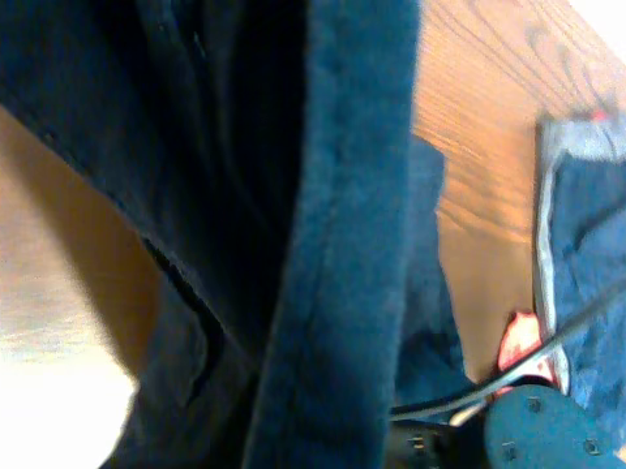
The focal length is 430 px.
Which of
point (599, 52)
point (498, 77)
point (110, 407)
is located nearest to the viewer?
point (110, 407)

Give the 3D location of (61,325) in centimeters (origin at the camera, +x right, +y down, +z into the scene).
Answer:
(-14.1, 5.1, 23.0)

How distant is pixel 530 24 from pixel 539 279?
0.32m

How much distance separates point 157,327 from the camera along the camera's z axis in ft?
0.86

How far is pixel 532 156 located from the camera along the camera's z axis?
1.824 ft

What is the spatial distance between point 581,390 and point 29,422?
2.088 ft

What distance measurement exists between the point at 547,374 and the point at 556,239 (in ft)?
0.58

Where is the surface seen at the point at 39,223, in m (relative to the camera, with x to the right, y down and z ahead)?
(-0.148, -0.006, 0.222)

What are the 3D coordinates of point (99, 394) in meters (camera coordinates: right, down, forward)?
(-0.126, 0.095, 0.244)

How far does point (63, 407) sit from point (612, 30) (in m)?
0.84

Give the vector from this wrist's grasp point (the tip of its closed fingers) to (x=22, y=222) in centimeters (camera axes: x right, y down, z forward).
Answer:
(-14.9, -4.0, 12.2)

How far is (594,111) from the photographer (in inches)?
26.37

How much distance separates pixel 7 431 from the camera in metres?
0.22

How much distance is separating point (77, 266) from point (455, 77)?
0.40m

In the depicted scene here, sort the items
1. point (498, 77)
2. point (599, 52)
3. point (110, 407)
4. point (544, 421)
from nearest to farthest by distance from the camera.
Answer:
1. point (544, 421)
2. point (110, 407)
3. point (498, 77)
4. point (599, 52)

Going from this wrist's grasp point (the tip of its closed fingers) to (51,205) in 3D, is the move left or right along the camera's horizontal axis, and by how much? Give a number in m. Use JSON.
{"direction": "left", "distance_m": 0.138}

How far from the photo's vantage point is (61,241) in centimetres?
22.9

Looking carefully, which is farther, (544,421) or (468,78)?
(468,78)

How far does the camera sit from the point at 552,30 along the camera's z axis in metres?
0.57

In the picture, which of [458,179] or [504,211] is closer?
[458,179]

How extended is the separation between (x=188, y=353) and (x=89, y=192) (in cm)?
11.1

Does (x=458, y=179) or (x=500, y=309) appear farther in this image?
(x=500, y=309)

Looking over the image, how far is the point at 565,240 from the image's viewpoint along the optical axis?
1.889 ft

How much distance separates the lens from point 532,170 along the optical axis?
1.829 ft

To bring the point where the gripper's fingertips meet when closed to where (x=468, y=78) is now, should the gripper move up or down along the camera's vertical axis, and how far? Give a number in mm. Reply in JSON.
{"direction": "up", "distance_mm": 202}

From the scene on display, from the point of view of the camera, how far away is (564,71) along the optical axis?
0.60 metres

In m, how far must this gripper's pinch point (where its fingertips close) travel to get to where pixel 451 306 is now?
0.39
